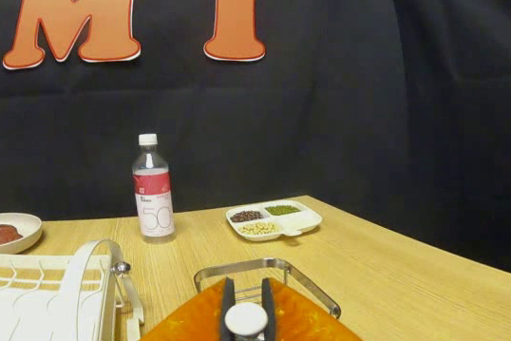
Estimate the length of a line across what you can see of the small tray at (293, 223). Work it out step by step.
Physical size ≈ 15.2 cm
Opposite edges: (229, 226), (317, 213)
Size in pixels = √((317 - 229)² + (226 - 213)²) = 89 px
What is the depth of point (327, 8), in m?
0.773
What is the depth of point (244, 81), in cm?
73.7
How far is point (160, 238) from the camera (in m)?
0.463
